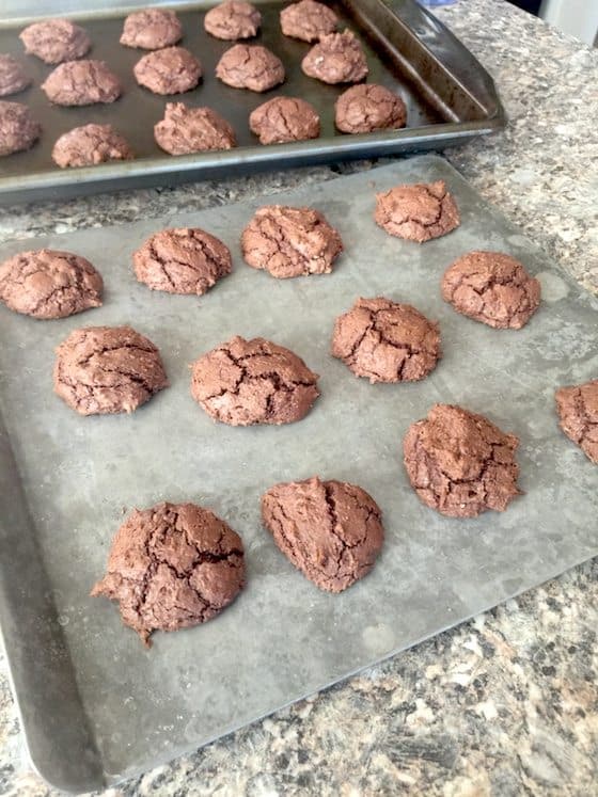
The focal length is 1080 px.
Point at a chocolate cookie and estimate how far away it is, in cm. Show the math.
Pixel: (172, 568)
Endpoints: (94, 596), (239, 537)
Apparent size = √((239 − 94)² + (596 − 537)²) = 157 px
Actual size ≈ 6.2 cm
Depth = focal length × actual size / apparent size = 1080 × 6.2 / 157 = 42.6 cm
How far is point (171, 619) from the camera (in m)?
0.42
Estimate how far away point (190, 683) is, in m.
0.40
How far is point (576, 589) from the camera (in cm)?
44.1
